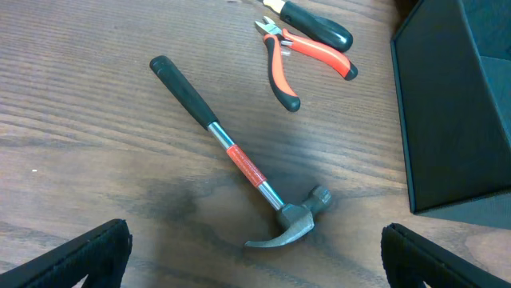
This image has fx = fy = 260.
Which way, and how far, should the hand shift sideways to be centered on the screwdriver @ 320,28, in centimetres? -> 6.0 cm right
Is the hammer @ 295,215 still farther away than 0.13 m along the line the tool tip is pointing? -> no
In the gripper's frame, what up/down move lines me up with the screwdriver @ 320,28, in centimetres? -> 6.3 cm up
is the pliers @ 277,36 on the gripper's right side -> yes
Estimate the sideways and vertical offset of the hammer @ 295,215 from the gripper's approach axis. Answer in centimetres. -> 2.5 cm right, then 4.1 cm down
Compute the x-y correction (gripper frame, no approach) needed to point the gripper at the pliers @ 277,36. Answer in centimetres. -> 1.9 cm right, then 5.6 cm up
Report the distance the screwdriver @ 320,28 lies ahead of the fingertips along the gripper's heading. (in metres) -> about 0.197 m
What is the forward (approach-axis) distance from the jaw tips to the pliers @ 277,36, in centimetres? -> about 19.2 cm
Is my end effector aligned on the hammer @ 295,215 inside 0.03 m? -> no
